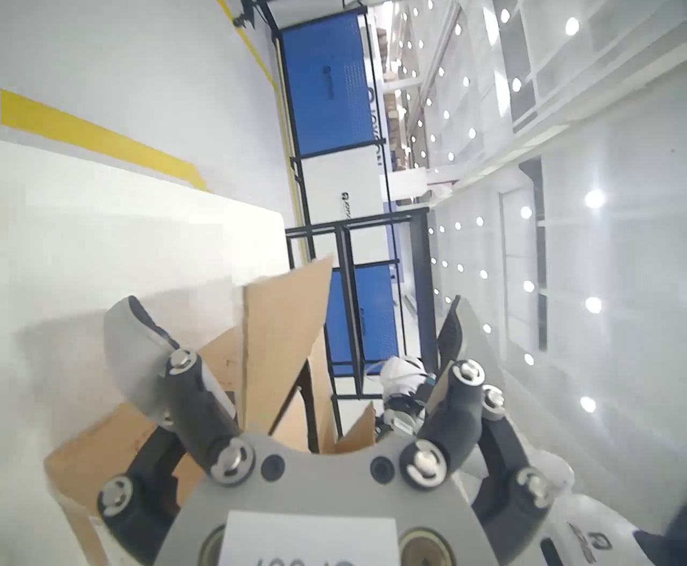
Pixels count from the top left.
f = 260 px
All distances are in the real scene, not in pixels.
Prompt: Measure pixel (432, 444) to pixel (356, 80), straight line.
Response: 3511 millimeters

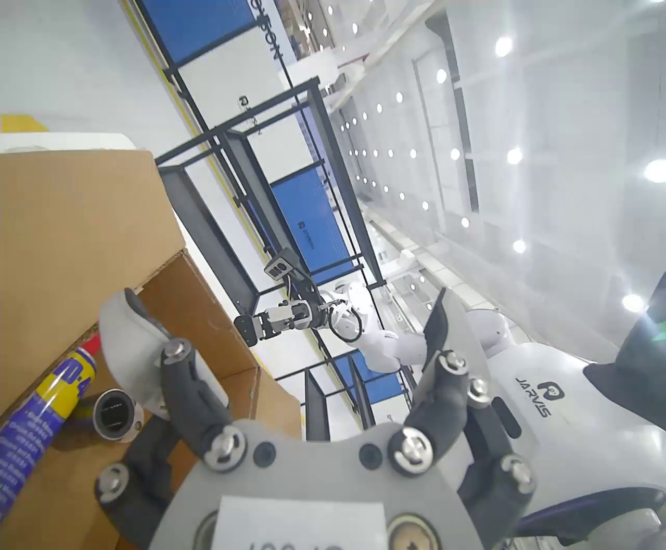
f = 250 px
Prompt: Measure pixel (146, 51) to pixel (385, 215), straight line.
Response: 6185 millimeters

